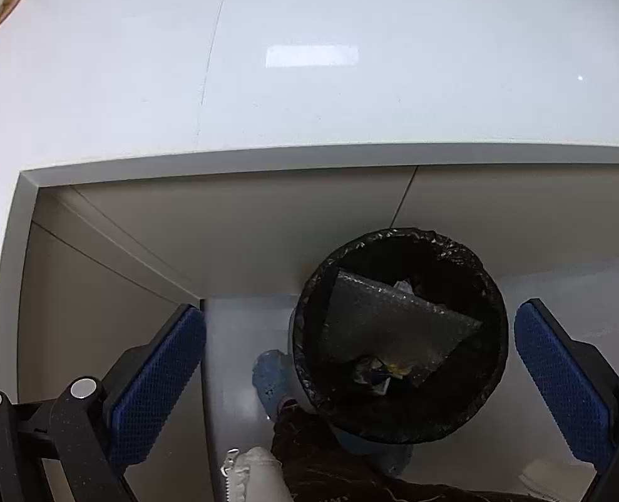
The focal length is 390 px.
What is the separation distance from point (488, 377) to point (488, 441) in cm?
71.0

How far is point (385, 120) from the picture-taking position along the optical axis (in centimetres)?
30.8

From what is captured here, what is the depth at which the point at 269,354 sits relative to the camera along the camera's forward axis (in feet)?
3.390

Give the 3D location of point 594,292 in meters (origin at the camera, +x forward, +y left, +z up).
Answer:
(1.062, -0.967, -0.177)

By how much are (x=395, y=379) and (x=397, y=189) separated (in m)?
0.381

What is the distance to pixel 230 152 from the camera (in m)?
0.307

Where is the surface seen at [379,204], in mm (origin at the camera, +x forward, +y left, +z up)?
(467, -86, 57)

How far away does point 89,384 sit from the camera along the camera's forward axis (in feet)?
0.250

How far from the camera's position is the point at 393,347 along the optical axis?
610 mm

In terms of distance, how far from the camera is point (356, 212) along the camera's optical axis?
0.488m

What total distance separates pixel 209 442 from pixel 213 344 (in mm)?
293

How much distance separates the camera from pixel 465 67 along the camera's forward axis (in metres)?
0.326

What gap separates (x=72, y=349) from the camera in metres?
0.434

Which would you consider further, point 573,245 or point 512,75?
point 573,245

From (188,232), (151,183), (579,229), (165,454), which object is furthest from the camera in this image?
(165,454)

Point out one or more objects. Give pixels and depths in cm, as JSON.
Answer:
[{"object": "white counter", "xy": [362, 0], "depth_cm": 35.8}]

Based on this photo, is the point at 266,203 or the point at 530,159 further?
the point at 266,203

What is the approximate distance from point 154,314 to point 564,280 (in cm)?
120.1
